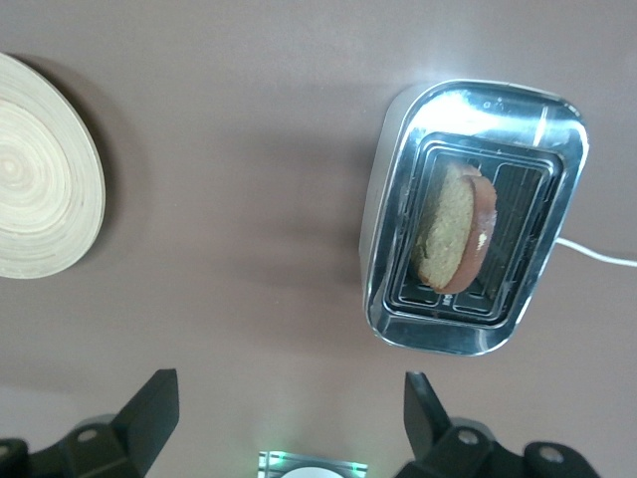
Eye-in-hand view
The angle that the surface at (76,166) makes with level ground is 19°.
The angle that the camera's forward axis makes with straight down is 21°.
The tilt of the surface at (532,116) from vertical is 83°.
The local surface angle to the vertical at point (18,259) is 68°.
